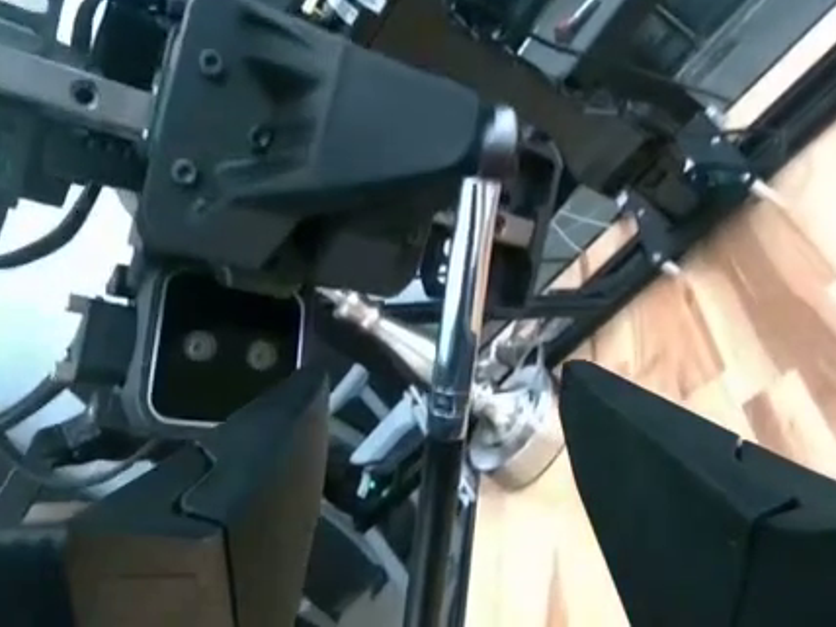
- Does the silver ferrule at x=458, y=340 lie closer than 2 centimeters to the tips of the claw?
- yes
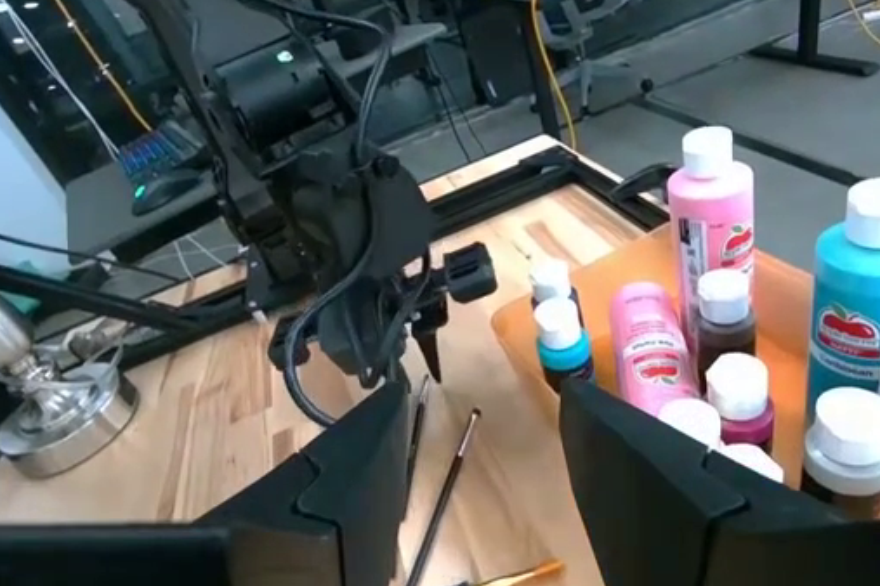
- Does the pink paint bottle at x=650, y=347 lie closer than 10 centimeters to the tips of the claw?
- no
